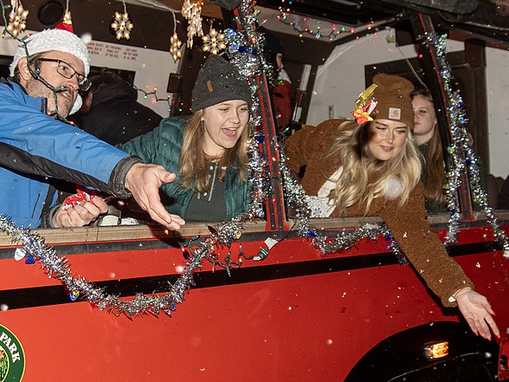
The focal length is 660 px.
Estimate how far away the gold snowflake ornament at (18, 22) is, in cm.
350.6
